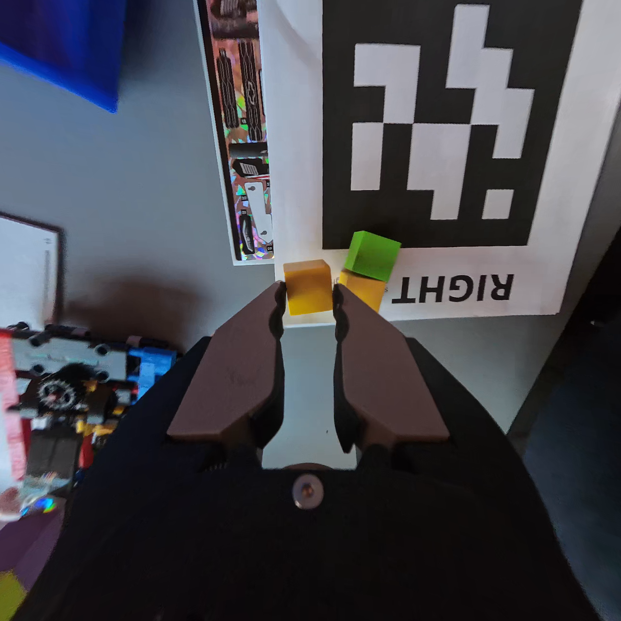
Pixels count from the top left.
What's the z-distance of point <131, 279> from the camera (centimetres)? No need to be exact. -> About 18 centimetres.
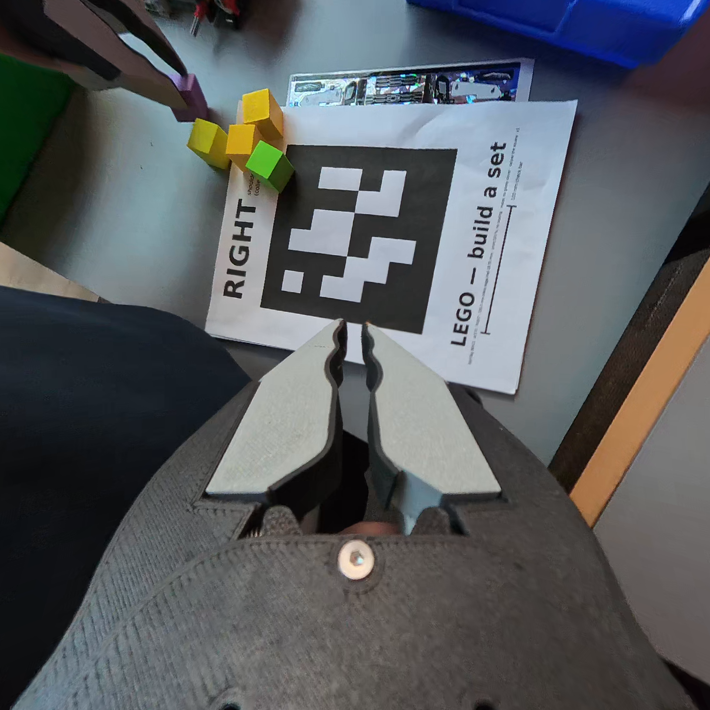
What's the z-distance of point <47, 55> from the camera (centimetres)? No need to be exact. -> About 19 centimetres.
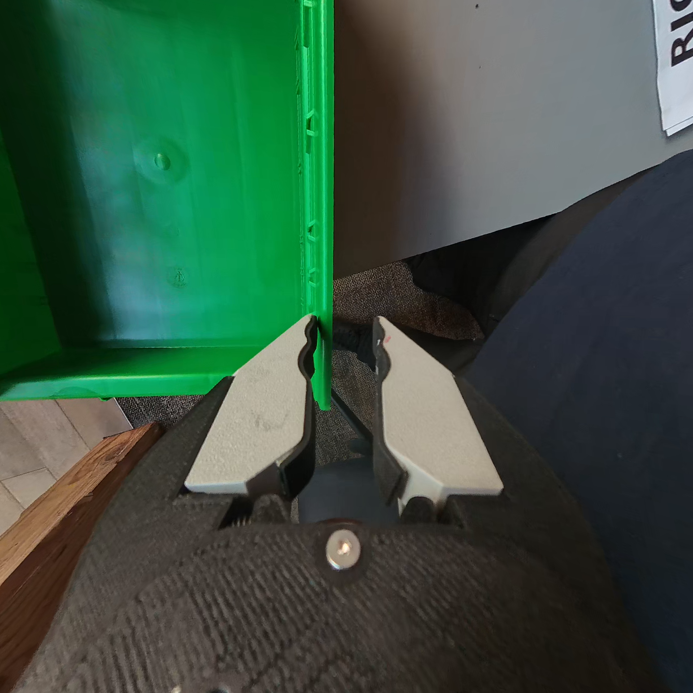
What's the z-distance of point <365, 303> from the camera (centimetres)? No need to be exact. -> About 95 centimetres.
